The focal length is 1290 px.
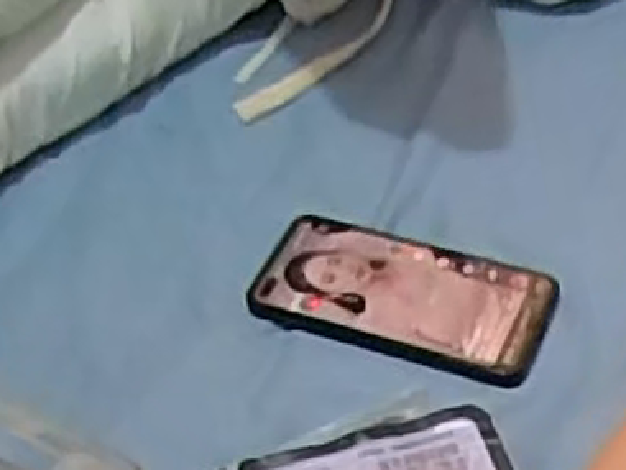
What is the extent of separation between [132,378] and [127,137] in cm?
19.2

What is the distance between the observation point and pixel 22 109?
2.436ft

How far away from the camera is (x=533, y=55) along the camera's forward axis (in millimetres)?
834

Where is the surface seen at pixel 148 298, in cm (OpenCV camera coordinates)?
(-8.4, 3.3, 67.6)

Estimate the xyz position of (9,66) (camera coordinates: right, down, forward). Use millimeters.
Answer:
(-166, -92, 729)

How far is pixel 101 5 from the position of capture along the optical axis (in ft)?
2.55

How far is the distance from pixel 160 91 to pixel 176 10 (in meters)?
0.05

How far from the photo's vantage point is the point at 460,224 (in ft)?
2.27

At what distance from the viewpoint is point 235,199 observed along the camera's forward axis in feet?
2.40

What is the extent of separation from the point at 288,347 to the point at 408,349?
0.205 feet

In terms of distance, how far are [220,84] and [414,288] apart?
8.91 inches

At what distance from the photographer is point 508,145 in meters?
0.76

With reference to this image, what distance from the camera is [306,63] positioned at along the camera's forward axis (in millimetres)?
836

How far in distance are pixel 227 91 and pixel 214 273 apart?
0.525 ft

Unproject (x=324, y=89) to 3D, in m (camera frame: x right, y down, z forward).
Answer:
(0.008, -0.089, 0.805)

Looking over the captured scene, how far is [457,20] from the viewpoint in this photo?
0.87 meters

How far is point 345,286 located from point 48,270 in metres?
0.15

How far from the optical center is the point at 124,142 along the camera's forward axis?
770 mm
